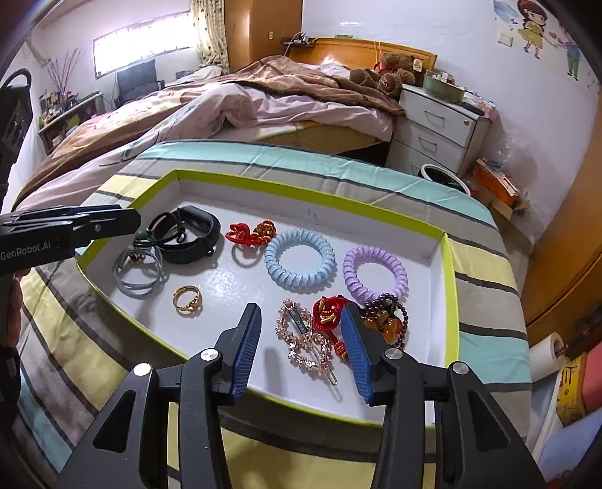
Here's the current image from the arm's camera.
Roughly how far is the point at (455, 324) from the point at (477, 335) in the actual scene in inches?
2 inches.

Would you say the point at (158, 320) or the point at (300, 393) is farther from the camera?
A. the point at (158, 320) B. the point at (300, 393)
A.

How far away does the point at (336, 296) sit from the point where this was shot?
A. 2 inches B. 9 inches C. 4 inches D. 6 inches
D.

Can you tell how far the point at (455, 324) is from the camera?
A. 3 inches B. 4 inches
B.

